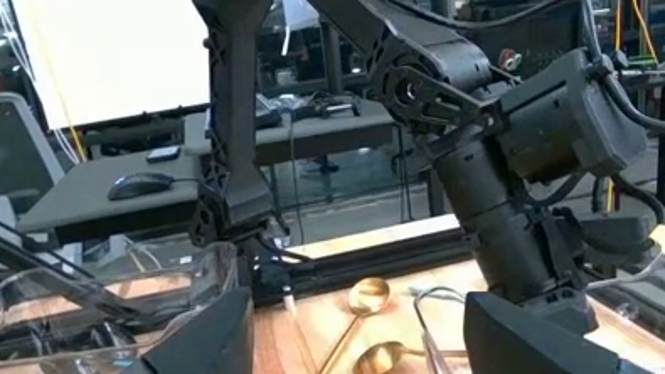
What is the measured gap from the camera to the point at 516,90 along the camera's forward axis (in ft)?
1.166

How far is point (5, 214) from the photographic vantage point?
2.079 m

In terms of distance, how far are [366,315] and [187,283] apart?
0.250 metres

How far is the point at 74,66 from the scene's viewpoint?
9.471 ft

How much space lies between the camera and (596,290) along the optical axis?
0.591m

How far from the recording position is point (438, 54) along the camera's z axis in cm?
38.4

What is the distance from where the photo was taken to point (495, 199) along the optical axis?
365 mm

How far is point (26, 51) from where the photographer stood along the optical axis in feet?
9.323

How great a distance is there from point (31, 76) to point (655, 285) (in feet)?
10.163

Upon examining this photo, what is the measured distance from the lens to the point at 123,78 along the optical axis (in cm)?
294.7

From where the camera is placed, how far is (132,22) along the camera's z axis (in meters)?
2.902

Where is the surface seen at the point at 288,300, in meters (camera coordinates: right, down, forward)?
(-0.054, 0.140, 0.662)

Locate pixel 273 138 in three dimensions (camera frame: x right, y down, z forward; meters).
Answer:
(-0.114, -0.091, 1.051)

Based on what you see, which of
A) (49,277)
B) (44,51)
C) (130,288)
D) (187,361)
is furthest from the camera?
(44,51)

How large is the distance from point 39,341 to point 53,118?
2668mm

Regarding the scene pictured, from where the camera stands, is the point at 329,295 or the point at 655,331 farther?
the point at 329,295

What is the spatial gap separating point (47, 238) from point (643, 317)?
966 millimetres

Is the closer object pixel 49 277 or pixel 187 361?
pixel 187 361

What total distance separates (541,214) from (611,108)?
0.079m

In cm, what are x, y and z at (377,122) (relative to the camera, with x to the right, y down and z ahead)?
(9.0, -12.8, 110.3)

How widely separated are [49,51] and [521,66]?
234.7cm

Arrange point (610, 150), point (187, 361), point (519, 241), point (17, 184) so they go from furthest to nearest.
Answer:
point (17, 184) > point (519, 241) > point (610, 150) > point (187, 361)

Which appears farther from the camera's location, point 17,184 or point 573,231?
point 17,184
